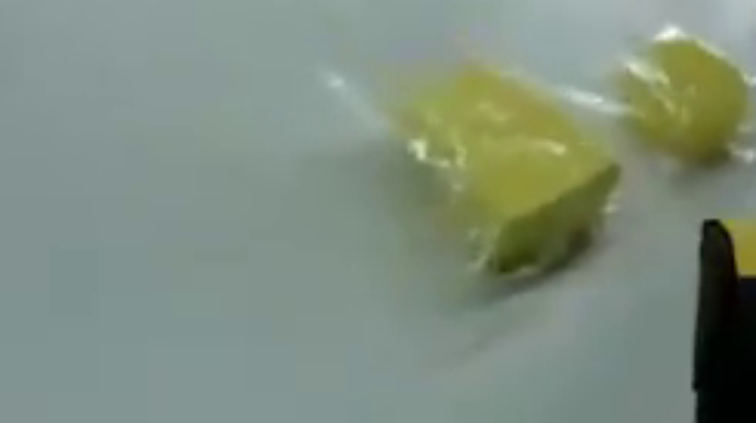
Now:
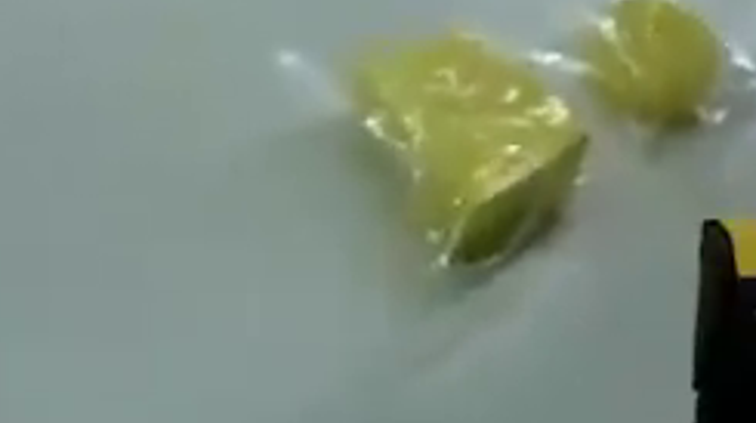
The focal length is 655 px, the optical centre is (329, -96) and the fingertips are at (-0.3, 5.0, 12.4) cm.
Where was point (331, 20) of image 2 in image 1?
[374, 57]
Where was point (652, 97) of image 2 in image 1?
[684, 133]
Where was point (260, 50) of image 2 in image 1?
[301, 84]
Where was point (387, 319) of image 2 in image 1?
[417, 326]
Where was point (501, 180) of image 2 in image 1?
[532, 199]
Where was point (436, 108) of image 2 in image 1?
[471, 130]
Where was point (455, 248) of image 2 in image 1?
[487, 262]
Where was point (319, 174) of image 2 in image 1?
[354, 195]
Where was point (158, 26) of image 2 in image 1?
[210, 56]
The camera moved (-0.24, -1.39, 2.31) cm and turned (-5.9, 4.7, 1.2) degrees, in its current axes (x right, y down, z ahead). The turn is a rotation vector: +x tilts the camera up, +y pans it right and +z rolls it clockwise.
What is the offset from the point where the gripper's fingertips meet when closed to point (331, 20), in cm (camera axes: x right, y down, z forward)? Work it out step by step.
Same point in image 1: (374, 57)
Lens distortion: too large to triangulate
Depth by eye ≈ 36.3 cm
Right of the camera = (x − centre x) × depth / focal length = (331 − 329) × 36.3 / 655 = 0.1 cm
Down from the camera = (y − centre y) × depth / focal length = (20 − (-96)) × 36.3 / 655 = 6.4 cm
From the fingertips = (right, down, depth) − fingertips = (0.1, 6.4, 36.3) − (-0.3, 5.0, 12.4) = (0.4, 1.4, 23.9) cm
Is that point where the fingertips would close? no
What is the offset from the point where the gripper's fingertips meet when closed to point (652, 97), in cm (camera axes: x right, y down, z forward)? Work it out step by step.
Same point in image 1: (684, 133)
Lens distortion: too large to triangulate
Depth by eye ≈ 30.8 cm
Right of the camera ≈ 17.3 cm
Down from the camera ≈ 10.3 cm
From the fingertips = (right, down, depth) − fingertips = (17.3, 10.3, 30.8) − (-0.3, 5.0, 12.4) = (17.6, 5.3, 18.4) cm
Is that point where the fingertips would close? no
